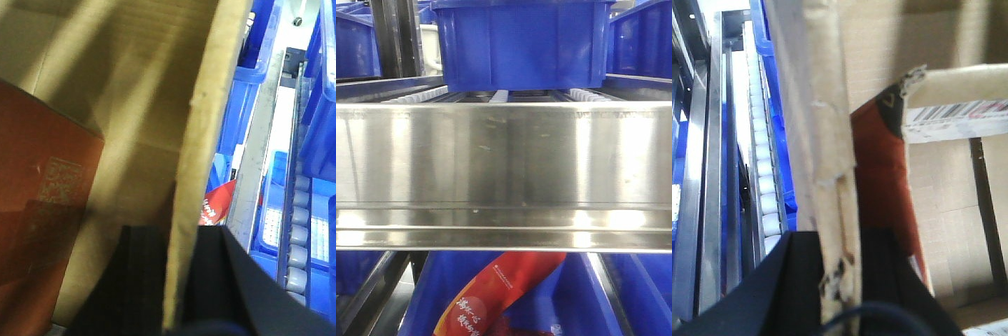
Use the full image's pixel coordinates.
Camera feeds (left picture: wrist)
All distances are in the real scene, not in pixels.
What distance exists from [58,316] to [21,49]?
0.210 m

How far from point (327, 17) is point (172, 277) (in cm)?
70.2

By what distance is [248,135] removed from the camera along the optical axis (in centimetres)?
59.5

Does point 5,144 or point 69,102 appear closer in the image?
point 5,144

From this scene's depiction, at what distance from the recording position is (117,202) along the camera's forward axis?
0.870ft

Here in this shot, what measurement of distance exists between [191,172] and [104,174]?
18.7 centimetres

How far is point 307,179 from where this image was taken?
584 millimetres

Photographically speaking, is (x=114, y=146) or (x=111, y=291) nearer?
(x=111, y=291)

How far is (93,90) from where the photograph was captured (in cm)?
27.4

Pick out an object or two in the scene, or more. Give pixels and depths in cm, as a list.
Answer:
- red carton (17, 189): 19.3 cm
- rollers (299, 231): 51.8 cm

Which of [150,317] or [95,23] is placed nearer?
[150,317]

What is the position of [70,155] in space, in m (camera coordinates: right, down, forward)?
(-0.064, -0.008, 0.237)

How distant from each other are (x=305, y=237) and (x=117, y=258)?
1.547 feet

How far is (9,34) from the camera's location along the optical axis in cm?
29.1

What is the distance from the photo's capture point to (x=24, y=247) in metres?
0.218

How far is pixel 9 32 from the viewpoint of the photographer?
0.957 ft

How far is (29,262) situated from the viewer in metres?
0.230

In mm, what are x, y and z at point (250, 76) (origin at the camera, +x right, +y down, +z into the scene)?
(120, -134, 508)
